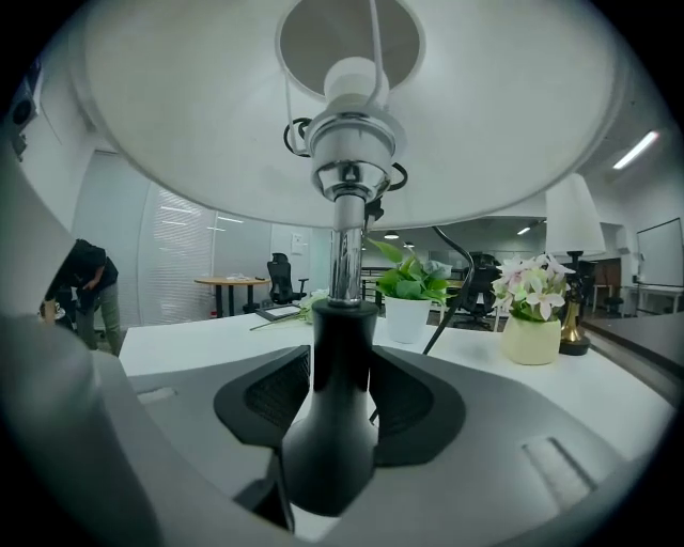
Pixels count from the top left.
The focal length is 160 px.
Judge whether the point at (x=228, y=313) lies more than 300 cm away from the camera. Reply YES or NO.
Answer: NO
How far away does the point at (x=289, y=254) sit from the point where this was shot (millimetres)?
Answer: Looks like 3387 mm.
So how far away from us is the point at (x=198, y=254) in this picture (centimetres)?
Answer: It's about 189.8 cm away.
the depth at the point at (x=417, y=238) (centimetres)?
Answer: Roughly 427.5 cm from the viewpoint.
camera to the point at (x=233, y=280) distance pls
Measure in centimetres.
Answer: Roughly 161.3 cm from the viewpoint.
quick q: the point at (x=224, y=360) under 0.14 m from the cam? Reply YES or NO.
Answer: NO
